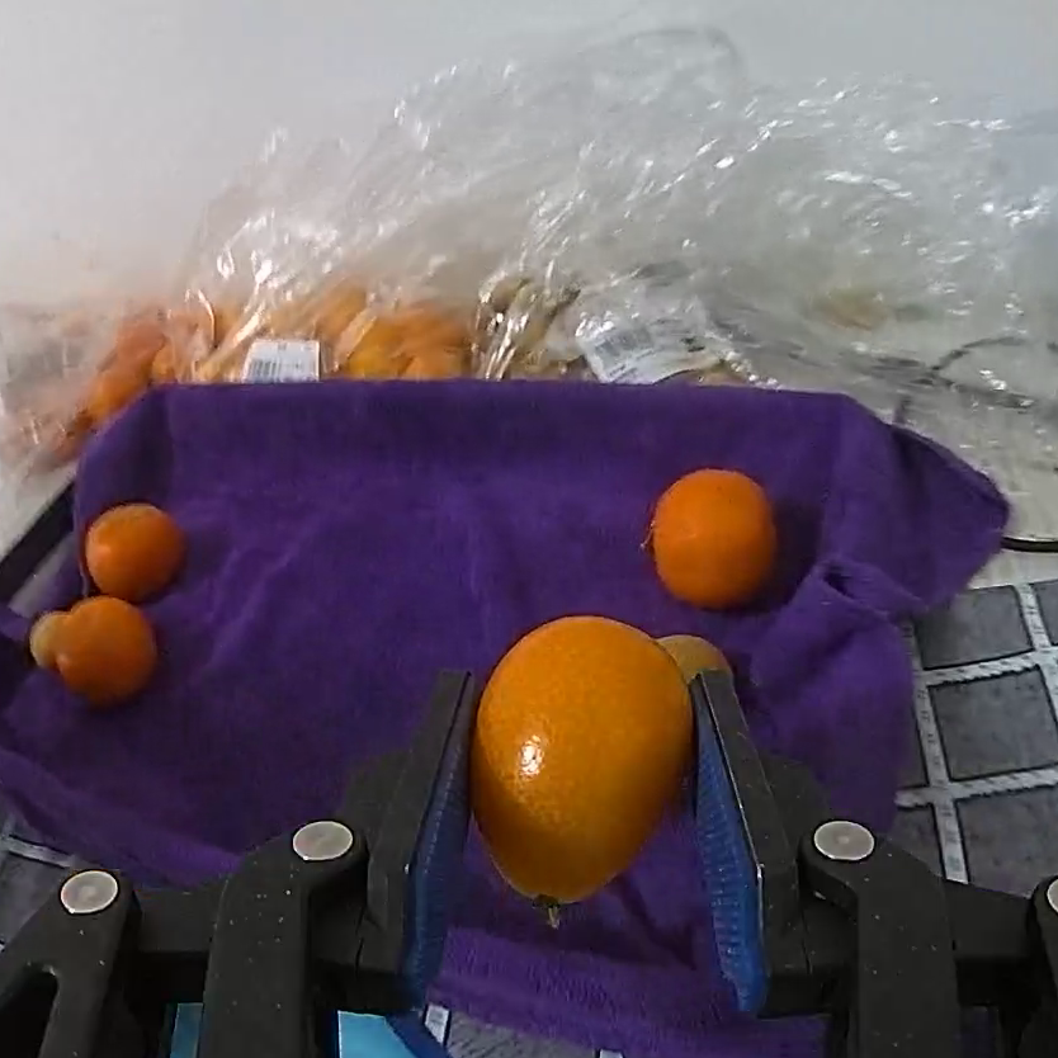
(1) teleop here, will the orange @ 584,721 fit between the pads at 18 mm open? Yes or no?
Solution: No.
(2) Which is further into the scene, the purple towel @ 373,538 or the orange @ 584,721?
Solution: The purple towel.
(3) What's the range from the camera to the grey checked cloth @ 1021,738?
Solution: Around 18.6 cm.
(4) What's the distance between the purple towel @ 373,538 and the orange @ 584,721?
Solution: Around 20.4 cm.
